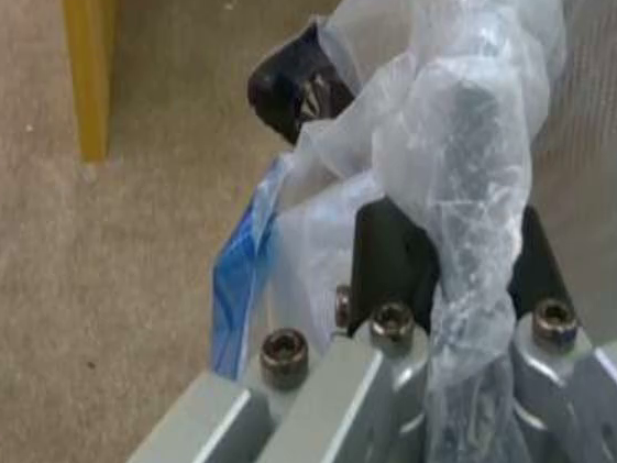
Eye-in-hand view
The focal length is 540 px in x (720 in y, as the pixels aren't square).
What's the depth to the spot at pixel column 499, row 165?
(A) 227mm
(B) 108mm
B
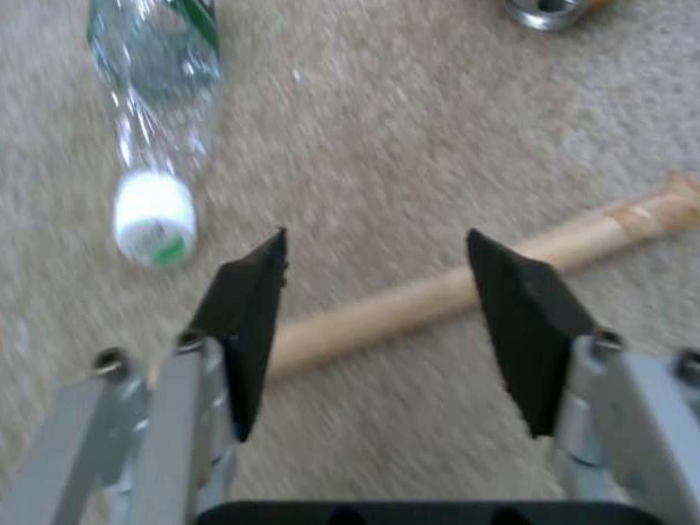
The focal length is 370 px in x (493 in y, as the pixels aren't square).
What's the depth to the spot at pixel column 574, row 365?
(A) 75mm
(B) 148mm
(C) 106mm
A
